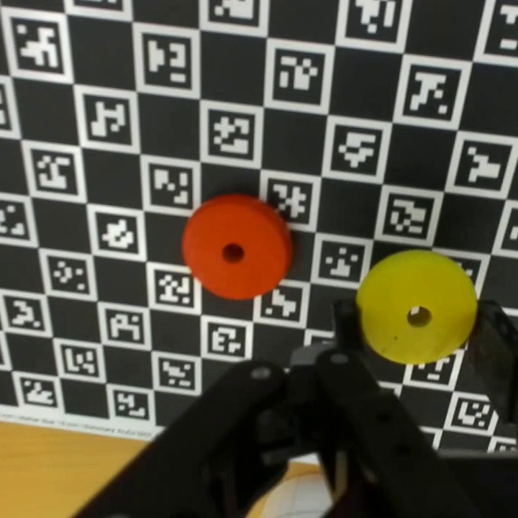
[INFO] the orange disc located at (237, 243) measured width (inches): 1.4
[INFO] est. distance the orange disc located at (237, 243) to the yellow circle located at (416, 293) (inches): 2.4
